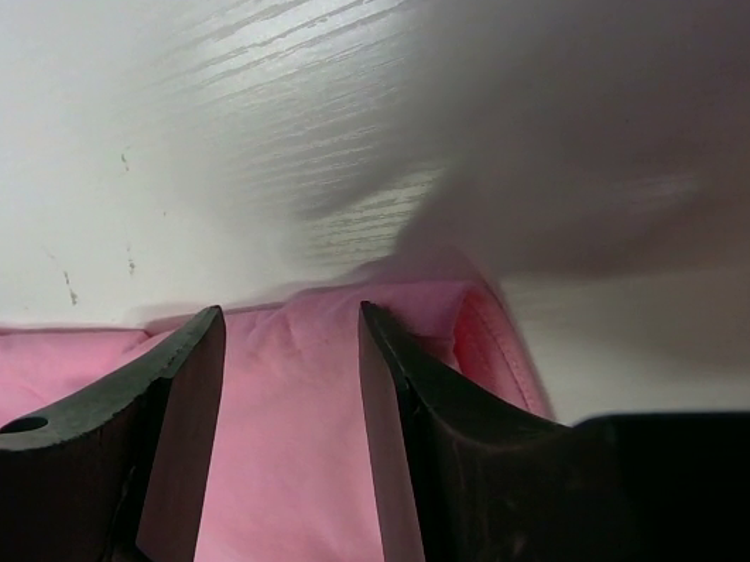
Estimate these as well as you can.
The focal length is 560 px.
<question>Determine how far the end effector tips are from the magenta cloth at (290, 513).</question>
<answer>Roughly 12.0 cm</answer>
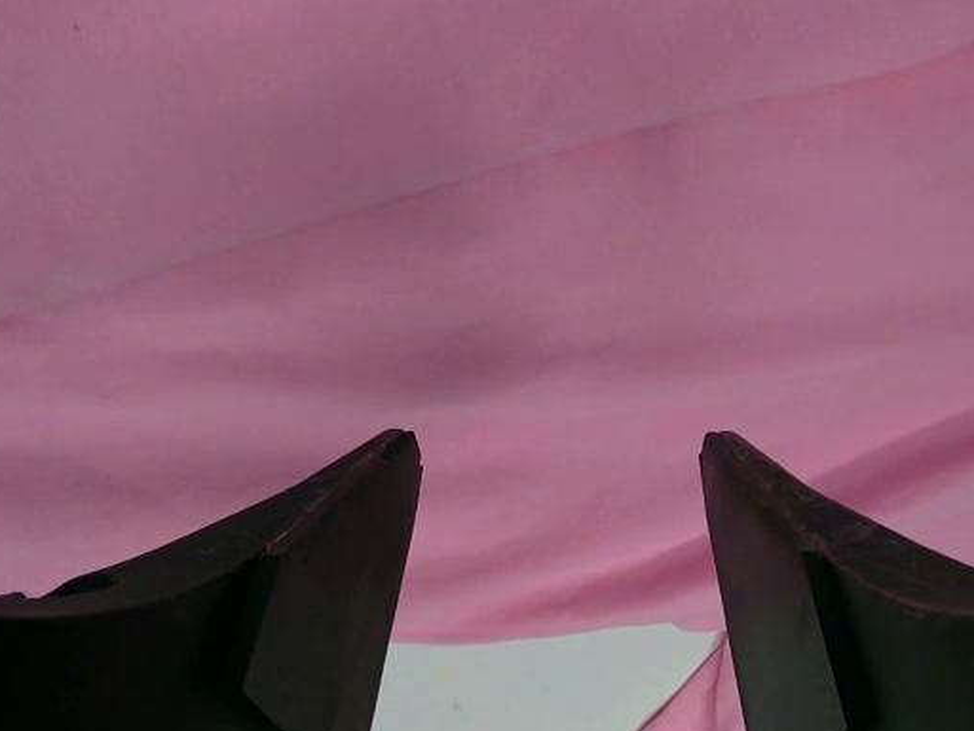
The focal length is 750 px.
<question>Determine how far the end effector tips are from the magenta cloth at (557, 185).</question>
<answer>Roughly 6.9 cm</answer>
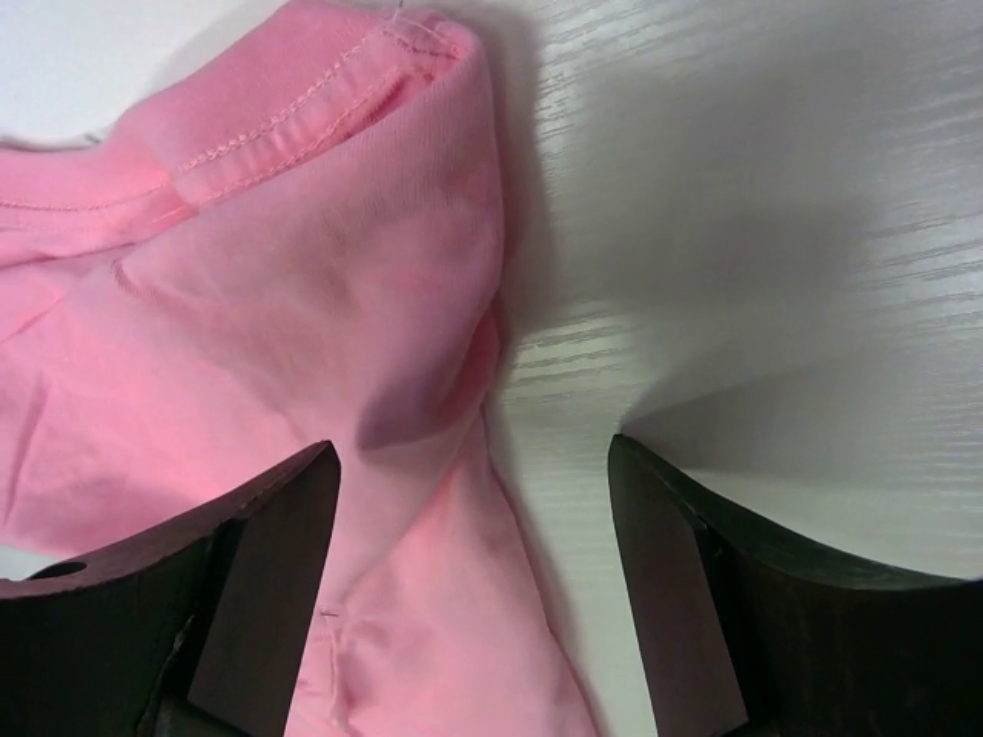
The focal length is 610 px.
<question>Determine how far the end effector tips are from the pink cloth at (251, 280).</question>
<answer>Roughly 6.4 cm</answer>
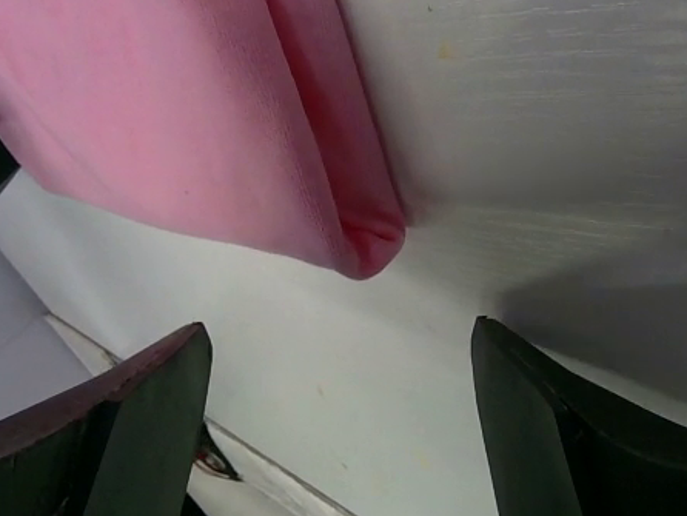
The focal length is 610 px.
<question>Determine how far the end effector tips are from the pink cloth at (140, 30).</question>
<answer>Roughly 8.4 cm</answer>
